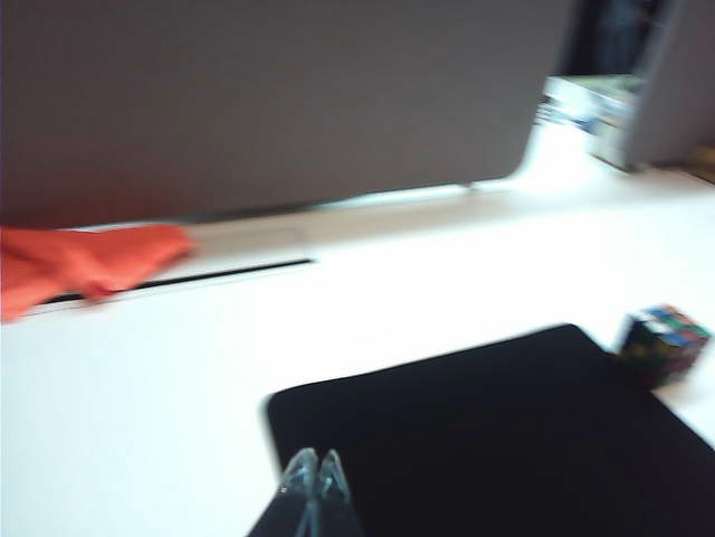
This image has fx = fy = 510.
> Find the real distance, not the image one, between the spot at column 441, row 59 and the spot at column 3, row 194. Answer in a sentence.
The distance is about 56.5 centimetres.
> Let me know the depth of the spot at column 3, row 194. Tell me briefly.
Looks like 58.5 centimetres.
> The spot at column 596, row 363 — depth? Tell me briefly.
Approximately 52.6 centimetres.
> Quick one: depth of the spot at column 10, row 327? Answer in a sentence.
It's about 51.2 centimetres away.
